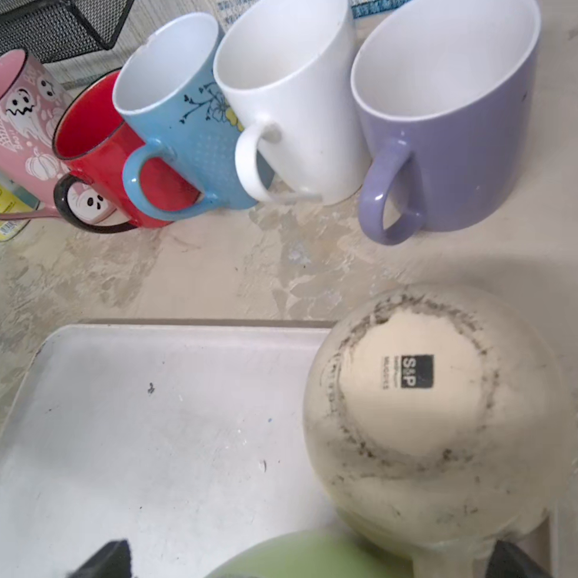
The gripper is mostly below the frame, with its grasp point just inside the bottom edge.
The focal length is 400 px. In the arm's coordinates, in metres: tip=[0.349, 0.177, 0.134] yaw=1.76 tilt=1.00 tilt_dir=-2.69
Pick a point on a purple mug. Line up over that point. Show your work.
Purple mug: at (440, 136)
Spot straight below the gripper: (352, 569)
Gap right in the image ≈ 0.053 m
Gap up in the image ≈ 0.164 m
Image right, in the arm's axes = (cos(yaw), sin(yaw)) = (cos(1.76), sin(1.76)) = (-0.188, 0.982)
Image up, in the arm's axes = (-sin(yaw), cos(yaw)) = (-0.982, -0.188)
Move = gap right × image right + gap up × image up = 0.053 × (-0.188, 0.982) + 0.164 × (-0.982, -0.188) = (-0.171, 0.021) m
Target = tip + move = (0.349, 0.177) + (-0.171, 0.021) = (0.178, 0.198) m
Distance to move = √((-0.171)² + 0.021²) = 0.172 m
Lined up to begin with (within 0.02 m)? 0.172 ≥ 0.02, so no
